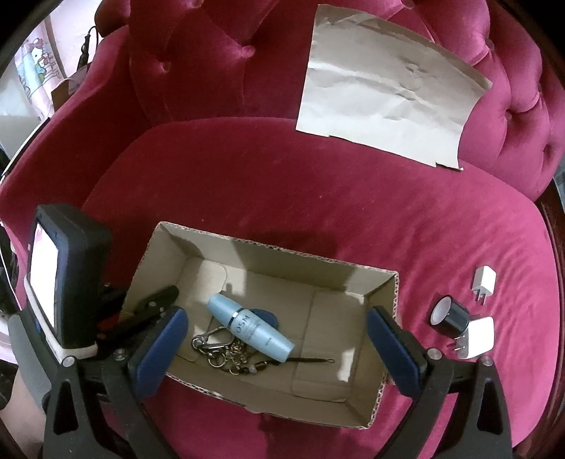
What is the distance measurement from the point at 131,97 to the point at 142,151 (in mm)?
169

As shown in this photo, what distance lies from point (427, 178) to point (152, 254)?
14.44 inches

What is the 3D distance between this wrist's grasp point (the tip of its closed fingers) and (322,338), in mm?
86

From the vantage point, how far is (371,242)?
8.91 inches

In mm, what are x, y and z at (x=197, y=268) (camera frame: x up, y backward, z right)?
(-26, -224, -88)

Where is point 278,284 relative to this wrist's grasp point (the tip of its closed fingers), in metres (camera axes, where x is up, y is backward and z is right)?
(-0.003, -0.083, -0.002)

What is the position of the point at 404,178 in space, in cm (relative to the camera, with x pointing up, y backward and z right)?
(9.5, -26.3, 17.8)

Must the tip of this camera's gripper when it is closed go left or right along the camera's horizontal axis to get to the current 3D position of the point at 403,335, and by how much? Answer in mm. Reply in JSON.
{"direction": "right", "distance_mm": 54}

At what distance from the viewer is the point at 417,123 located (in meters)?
0.272

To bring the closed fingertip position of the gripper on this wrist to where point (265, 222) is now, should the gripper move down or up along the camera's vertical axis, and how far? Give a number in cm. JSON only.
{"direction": "up", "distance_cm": 6.2}

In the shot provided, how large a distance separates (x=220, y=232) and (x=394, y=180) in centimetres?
24.0

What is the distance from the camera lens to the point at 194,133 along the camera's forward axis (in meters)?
0.339

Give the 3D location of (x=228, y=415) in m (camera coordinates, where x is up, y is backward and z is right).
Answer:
(-0.164, -0.159, -0.049)

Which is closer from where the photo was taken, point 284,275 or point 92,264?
point 92,264

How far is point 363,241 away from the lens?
22.8 centimetres

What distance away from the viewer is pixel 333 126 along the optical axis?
300mm

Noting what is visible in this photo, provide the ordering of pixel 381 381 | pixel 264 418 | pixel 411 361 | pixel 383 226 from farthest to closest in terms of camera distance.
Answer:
pixel 383 226 > pixel 264 418 > pixel 381 381 > pixel 411 361

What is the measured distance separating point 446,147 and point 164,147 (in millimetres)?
511

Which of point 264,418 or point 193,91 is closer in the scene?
point 264,418

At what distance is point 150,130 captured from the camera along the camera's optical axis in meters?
0.373

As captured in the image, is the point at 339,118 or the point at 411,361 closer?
the point at 411,361

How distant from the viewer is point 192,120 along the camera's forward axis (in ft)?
1.214

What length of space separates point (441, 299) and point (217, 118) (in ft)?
1.509

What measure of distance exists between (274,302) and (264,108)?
0.339m

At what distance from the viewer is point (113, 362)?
2.22 inches

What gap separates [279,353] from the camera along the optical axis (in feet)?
0.522

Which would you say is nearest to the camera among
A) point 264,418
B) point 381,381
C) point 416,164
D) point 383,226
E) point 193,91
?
point 381,381
